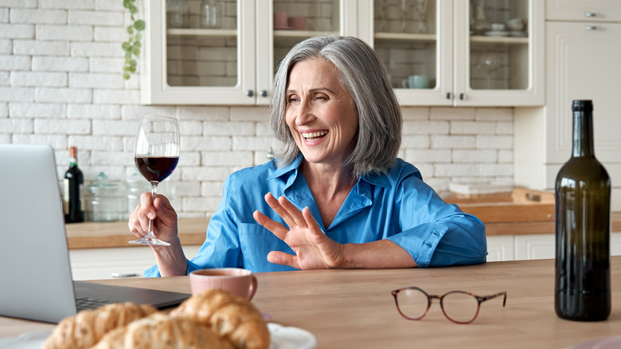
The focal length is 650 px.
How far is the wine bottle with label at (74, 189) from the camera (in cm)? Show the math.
Opposite edges: (73, 146), (73, 223)
Physical size ≈ 37.2 cm
Size in the image = 223 − 146 = 77 px
Distance = focal length × physical size / size in the image = 650 × 37.2 / 77 = 314.0 cm
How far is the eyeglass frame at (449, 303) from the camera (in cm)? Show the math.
Opposite edges: (393, 297), (506, 304)
Physical size ≈ 17.7 cm
Size in the image = √((506 − 393)² + (304 − 297)²) = 113 px
Distance = focal length × physical size / size in the image = 650 × 17.7 / 113 = 101.8 cm
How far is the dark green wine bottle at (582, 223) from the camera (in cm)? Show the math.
Opposite edges: (583, 100), (582, 320)
Physical size ≈ 33.5 cm
Size in the image = √((583 − 582)² + (320 − 100)²) = 220 px
Distance = focal length × physical size / size in the image = 650 × 33.5 / 220 = 99.0 cm
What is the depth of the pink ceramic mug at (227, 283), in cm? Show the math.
Opposite edges: (189, 279), (257, 285)
Physical size ≈ 10.1 cm
Size in the image = √((257 − 189)² + (285 − 279)²) = 68 px
Distance = focal length × physical size / size in the image = 650 × 10.1 / 68 = 96.5 cm
